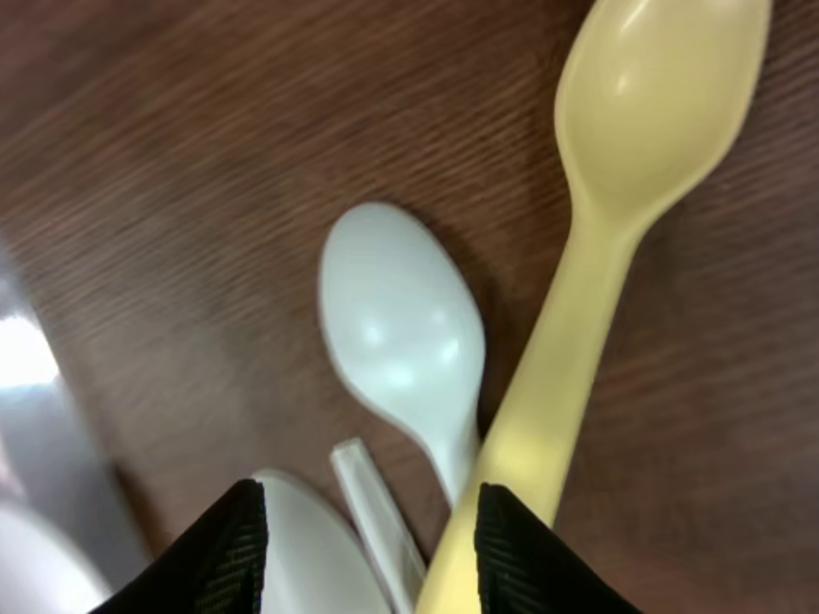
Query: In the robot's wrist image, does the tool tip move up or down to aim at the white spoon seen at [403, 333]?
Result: Up
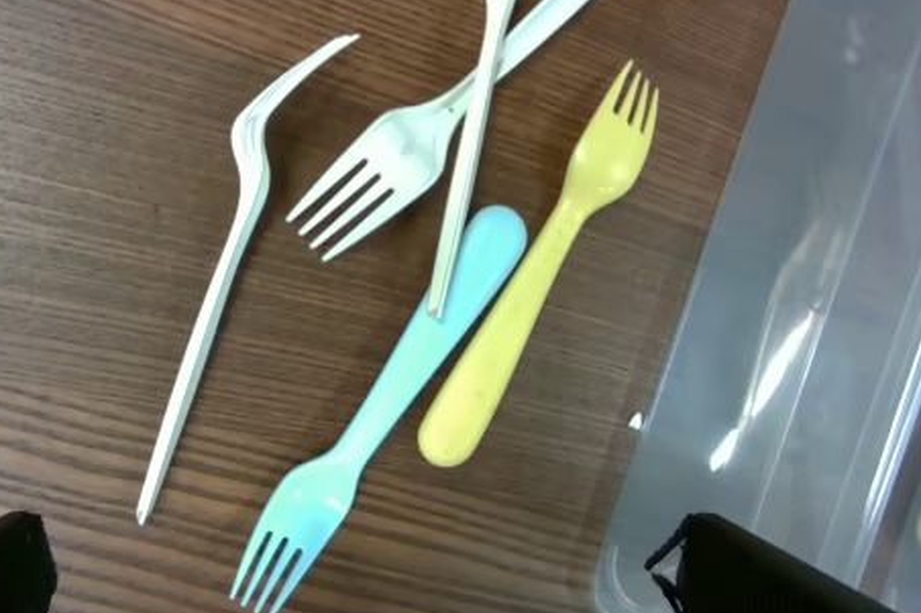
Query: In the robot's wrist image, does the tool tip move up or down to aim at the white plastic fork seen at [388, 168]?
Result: Up
